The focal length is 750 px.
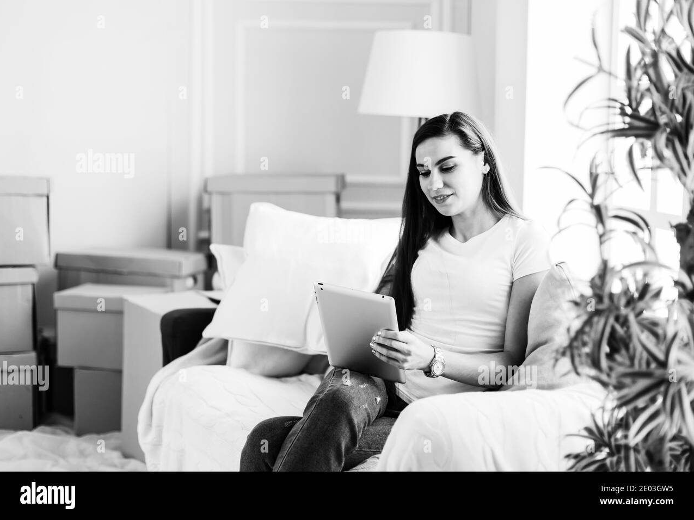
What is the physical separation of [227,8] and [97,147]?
2.61ft

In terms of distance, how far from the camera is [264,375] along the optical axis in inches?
81.0

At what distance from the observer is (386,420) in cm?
158

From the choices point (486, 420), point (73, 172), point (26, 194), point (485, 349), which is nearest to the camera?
point (486, 420)

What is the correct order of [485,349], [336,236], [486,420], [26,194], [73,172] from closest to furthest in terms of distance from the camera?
[486,420], [485,349], [336,236], [26,194], [73,172]

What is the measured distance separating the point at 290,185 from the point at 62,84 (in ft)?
3.45

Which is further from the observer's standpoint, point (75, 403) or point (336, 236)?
point (75, 403)

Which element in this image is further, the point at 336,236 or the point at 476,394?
the point at 336,236

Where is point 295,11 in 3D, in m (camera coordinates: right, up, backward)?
(-0.21, 1.04, -3.13)

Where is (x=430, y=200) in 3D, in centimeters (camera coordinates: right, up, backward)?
(18, 13, -165)

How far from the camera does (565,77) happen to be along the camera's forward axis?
2.32 meters

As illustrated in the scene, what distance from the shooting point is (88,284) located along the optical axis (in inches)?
115

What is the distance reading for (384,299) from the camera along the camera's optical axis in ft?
4.76

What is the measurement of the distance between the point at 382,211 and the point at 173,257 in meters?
0.91

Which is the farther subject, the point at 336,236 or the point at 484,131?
the point at 336,236

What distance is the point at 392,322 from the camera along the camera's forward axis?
58.1 inches

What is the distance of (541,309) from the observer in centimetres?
147

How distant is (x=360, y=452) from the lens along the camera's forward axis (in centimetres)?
147

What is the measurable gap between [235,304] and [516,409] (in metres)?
0.99

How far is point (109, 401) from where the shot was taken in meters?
2.78

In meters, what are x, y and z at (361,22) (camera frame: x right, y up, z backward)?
(0.06, 0.99, -3.12)

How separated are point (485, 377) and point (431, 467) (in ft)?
1.24

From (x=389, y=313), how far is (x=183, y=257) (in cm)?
157
